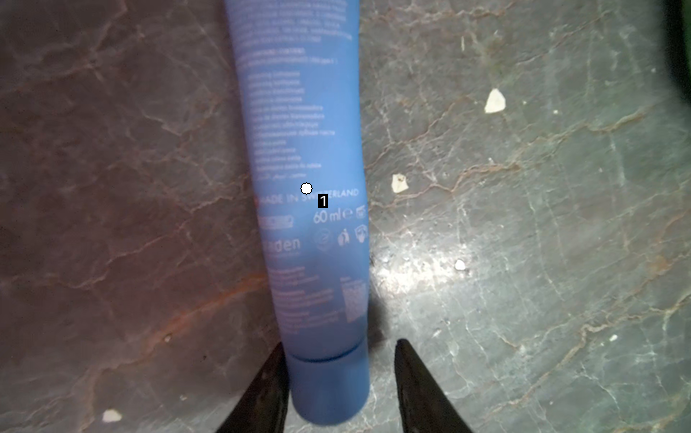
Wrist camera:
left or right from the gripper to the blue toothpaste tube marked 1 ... Left.
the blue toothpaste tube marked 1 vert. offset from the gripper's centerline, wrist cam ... 63 millimetres up.
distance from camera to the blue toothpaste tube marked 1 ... 70 millimetres.
